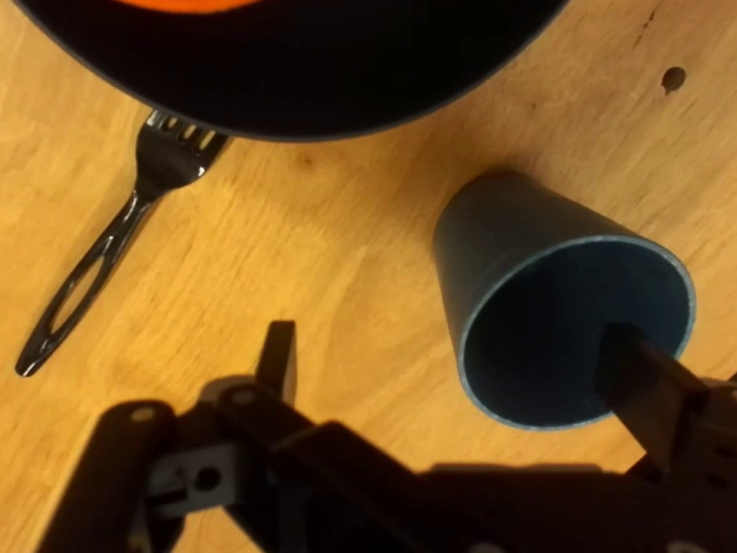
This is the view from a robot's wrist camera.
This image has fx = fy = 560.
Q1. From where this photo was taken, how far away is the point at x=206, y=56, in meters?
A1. 0.178 m

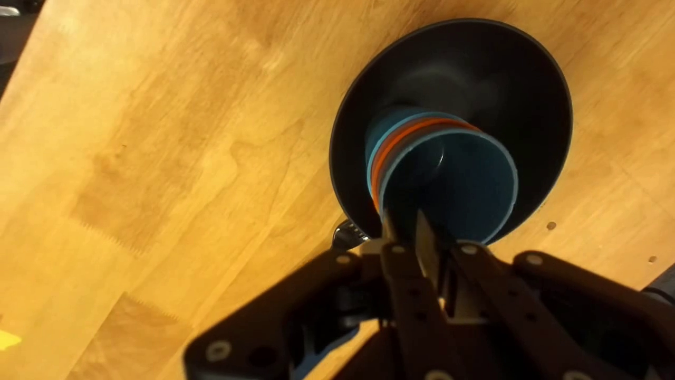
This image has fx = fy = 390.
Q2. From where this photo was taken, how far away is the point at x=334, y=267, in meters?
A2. 0.116 m

